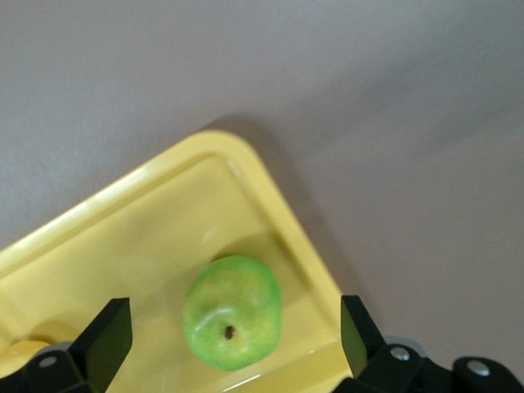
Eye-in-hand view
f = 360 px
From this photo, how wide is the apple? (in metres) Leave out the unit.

0.073

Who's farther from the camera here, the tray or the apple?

tray

